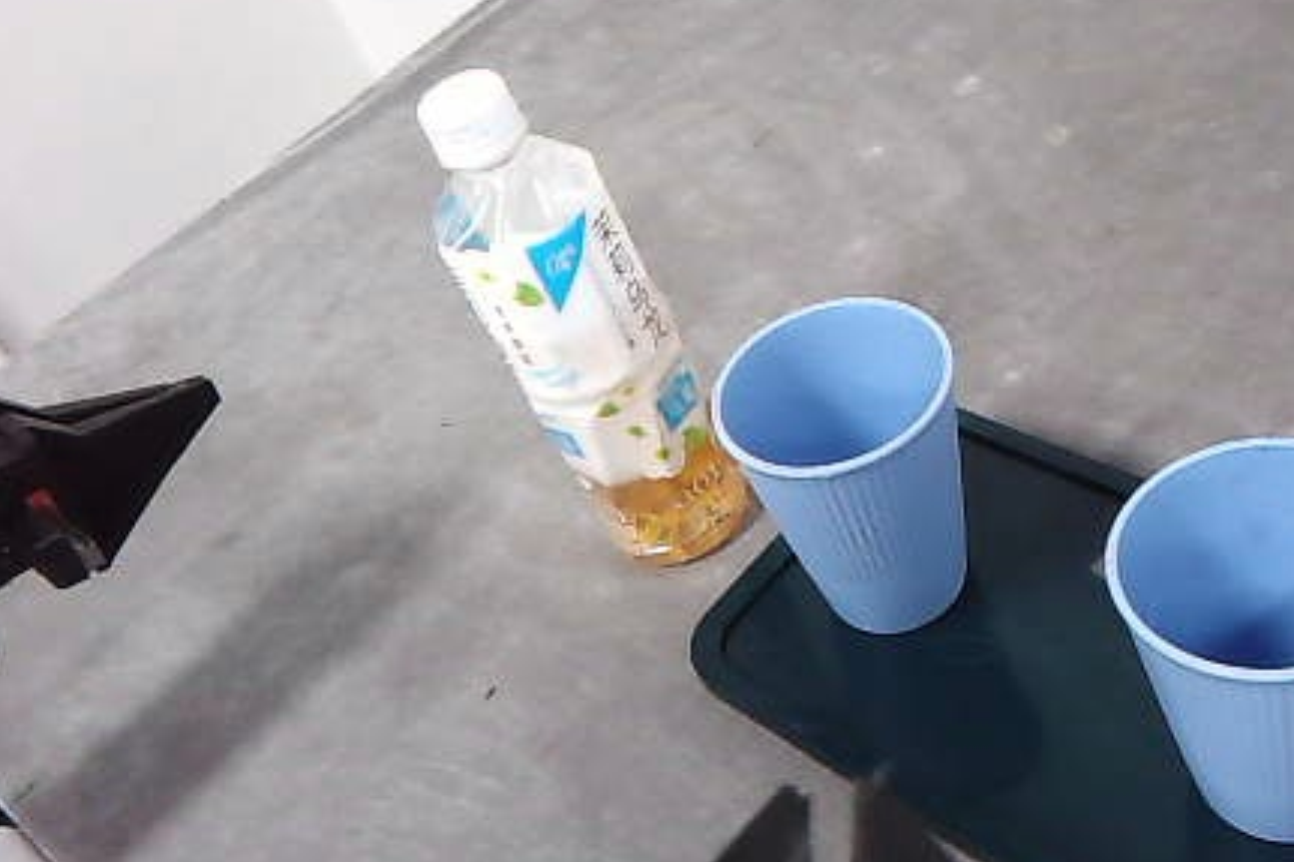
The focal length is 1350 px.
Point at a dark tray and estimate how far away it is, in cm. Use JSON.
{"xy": [1013, 719], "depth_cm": 46.4}
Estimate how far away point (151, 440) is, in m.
0.496
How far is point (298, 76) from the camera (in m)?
1.404
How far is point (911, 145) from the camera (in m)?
0.706
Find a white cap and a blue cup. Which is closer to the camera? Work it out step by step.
White cap: at (472, 118), depth ≈ 42.8 cm
Blue cup: at (839, 394), depth ≈ 48.6 cm
Comparison: 42.8 < 48.6
Closer: white cap
